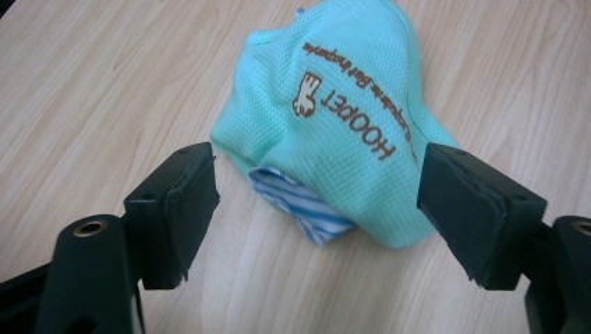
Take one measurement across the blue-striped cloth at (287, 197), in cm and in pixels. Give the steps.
Actual span ~ 5.7 cm
Edges: (252, 170), (337, 235)
Apparent span = sqrt((337 - 252)**2 + (235 - 170)**2) = 107 px
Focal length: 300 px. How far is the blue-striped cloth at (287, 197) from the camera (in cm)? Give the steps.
Distance from the camera = focal length * actual span / apparent span = 300 * 5.7 / 107 = 16.0 cm
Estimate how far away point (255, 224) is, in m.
0.185
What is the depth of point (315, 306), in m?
0.164
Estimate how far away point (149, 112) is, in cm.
22.8
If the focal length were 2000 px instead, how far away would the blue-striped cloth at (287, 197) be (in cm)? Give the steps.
Distance from the camera = focal length * actual span / apparent span = 2000 * 5.7 / 107 = 106.5 cm
